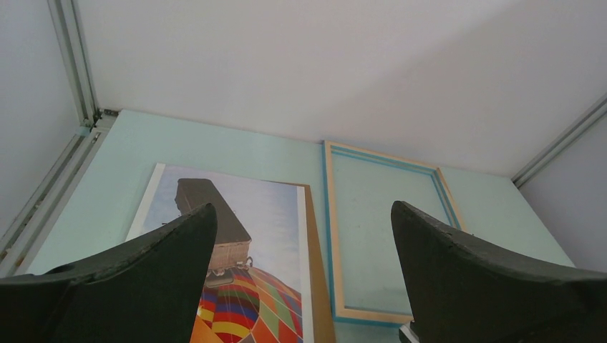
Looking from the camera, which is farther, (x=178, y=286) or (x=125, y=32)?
(x=125, y=32)

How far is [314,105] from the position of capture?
0.713 m

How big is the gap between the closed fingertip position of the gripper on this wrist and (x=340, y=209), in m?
0.517

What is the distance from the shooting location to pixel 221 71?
63.7cm

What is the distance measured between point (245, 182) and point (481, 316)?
581mm

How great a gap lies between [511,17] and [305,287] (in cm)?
65.3

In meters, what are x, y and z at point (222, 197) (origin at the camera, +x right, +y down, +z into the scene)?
(-0.157, 0.047, 0.586)

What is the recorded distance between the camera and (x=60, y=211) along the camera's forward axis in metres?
0.495

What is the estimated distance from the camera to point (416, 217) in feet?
0.382

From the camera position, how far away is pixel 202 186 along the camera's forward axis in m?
0.591

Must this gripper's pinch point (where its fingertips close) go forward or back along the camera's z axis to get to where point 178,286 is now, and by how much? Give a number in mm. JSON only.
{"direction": "back", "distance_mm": 40}

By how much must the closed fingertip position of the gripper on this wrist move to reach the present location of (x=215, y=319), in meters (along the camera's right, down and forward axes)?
(-0.127, 0.191, 0.287)

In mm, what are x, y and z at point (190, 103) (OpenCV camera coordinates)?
(-256, -155, 681)

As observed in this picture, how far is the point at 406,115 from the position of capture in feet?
2.477

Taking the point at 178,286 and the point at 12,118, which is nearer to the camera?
the point at 178,286

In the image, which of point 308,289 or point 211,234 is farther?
point 308,289

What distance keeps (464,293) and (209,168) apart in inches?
23.66

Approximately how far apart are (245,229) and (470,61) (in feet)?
1.942

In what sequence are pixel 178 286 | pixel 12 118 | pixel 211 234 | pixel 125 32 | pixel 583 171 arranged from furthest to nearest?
pixel 583 171
pixel 125 32
pixel 12 118
pixel 211 234
pixel 178 286

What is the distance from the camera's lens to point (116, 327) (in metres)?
0.075

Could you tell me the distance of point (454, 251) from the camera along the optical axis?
0.086m

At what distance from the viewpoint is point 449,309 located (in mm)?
88

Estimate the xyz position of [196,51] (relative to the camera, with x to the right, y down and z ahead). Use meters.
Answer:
(-0.214, -0.240, 0.601)

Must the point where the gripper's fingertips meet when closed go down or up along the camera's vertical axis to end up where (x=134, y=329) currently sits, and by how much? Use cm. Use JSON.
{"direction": "down", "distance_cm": 2.5}

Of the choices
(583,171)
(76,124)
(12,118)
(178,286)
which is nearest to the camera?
(178,286)

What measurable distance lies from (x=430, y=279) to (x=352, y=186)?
61.8cm

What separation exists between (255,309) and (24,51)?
0.522 meters
